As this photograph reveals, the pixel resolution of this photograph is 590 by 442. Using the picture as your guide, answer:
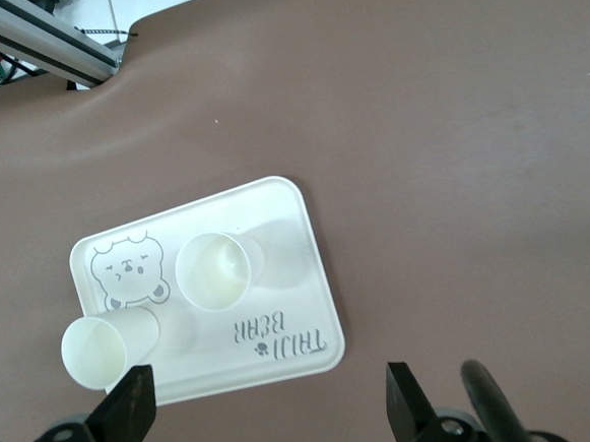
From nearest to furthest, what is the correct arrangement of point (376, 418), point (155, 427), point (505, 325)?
point (505, 325) → point (376, 418) → point (155, 427)

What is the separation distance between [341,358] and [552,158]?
0.970 feet

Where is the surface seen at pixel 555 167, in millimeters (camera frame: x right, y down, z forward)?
(255, -53, 380)

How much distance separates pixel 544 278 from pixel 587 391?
0.384ft

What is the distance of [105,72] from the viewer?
451 millimetres

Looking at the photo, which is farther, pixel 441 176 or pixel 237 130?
pixel 237 130

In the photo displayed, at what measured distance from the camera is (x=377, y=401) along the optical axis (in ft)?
1.388

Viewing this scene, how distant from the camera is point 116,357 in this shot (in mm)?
416

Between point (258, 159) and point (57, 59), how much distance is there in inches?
8.94

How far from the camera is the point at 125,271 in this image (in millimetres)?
485

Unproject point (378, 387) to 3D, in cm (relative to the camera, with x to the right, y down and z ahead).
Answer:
(9.0, 18.1, 42.3)

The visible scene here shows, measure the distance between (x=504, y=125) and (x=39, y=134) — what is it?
549mm

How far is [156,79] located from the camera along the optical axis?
0.465m

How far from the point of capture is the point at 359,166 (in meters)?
0.421

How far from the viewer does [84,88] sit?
0.480m

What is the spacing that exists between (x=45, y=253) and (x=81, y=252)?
0.192 feet

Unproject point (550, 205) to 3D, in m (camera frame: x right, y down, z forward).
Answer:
(0.251, -0.015, 0.382)

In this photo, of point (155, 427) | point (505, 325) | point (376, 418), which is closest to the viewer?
point (505, 325)

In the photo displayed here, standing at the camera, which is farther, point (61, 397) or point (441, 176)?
point (61, 397)

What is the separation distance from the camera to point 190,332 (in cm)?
46.6

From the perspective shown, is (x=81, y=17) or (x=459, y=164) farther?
(x=81, y=17)

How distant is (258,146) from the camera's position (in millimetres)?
443

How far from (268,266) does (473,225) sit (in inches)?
8.72
